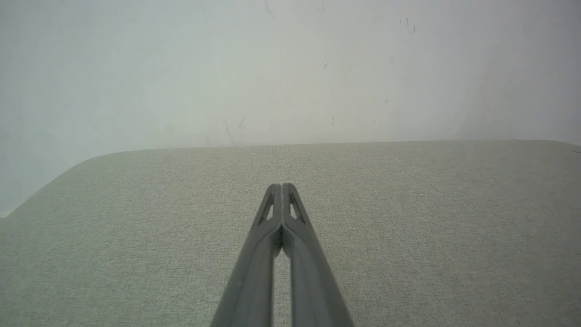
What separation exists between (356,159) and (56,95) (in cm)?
69.6

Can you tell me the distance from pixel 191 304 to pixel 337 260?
12.6cm

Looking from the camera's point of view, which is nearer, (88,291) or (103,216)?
(88,291)

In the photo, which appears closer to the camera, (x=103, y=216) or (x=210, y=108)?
(x=103, y=216)

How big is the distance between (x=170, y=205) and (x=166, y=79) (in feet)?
1.147

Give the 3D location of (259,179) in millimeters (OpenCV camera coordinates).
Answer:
(-41, 30, 316)

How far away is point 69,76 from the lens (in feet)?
1.592

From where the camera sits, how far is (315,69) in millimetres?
492

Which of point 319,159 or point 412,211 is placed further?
point 319,159

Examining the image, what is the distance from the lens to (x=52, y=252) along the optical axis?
0.219 metres

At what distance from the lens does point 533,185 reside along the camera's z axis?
0.269 metres

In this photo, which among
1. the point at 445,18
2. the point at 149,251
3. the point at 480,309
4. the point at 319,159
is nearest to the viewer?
the point at 480,309

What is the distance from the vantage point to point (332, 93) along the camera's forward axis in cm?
52.4

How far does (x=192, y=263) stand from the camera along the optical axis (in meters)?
0.203

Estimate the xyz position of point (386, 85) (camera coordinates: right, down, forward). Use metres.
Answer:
(0.225, -0.169, 0.513)

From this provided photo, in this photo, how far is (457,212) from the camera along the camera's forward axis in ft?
0.783

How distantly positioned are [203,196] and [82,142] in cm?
54.4

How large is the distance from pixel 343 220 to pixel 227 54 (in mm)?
416

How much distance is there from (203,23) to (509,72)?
696 millimetres

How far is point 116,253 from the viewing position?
0.705 feet

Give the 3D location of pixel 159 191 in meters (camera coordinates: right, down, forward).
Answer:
(-0.175, 0.045, 0.300)

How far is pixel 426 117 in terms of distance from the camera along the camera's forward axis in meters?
0.560

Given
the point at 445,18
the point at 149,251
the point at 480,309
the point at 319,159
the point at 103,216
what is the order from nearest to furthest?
1. the point at 480,309
2. the point at 149,251
3. the point at 103,216
4. the point at 319,159
5. the point at 445,18
